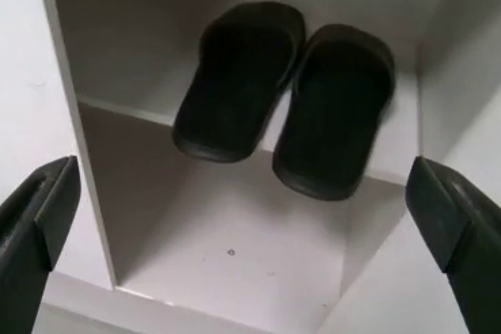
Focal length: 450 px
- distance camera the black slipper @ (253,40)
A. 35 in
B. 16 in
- B
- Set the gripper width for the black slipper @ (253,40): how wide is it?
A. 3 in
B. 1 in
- A
